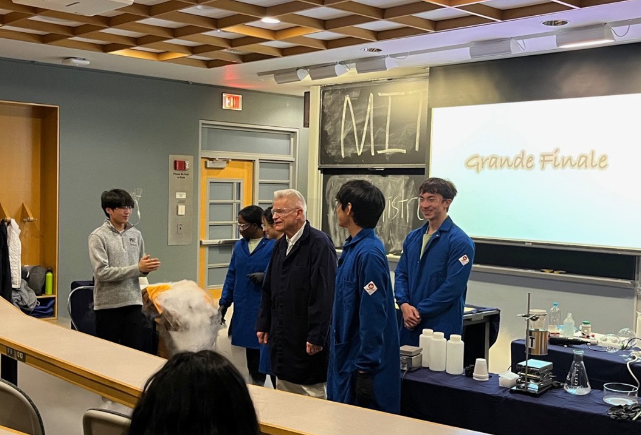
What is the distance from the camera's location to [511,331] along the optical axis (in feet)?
21.8

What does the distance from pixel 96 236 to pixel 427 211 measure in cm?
203

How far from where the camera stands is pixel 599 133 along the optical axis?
599cm

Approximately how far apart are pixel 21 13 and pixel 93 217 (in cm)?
308

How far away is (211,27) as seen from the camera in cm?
566

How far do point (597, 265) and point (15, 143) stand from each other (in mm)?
5992

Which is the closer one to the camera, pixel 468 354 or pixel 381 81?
pixel 468 354

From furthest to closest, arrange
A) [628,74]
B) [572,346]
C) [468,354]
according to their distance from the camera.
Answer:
[628,74] > [468,354] > [572,346]

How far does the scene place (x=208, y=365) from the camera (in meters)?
1.23

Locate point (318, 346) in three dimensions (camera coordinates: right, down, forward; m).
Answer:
(-0.01, 0.60, 3.31)

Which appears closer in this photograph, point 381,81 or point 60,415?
point 60,415

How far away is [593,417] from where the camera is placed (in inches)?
113

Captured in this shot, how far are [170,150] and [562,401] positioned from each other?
6506 millimetres

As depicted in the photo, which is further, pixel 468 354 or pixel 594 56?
pixel 594 56

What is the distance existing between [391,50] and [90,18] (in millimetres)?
2646

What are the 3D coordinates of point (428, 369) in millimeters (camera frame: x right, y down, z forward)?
(542, 760, 3547)

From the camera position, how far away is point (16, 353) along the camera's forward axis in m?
3.29

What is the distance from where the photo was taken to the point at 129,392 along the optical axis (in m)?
2.60

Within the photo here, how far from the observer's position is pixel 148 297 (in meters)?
5.02

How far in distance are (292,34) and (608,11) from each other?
7.94 feet

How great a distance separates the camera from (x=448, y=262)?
13.4 feet

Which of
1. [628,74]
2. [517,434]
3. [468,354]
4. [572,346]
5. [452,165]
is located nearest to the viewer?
[517,434]

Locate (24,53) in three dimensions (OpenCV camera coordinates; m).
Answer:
(-2.95, -1.63, 6.94)
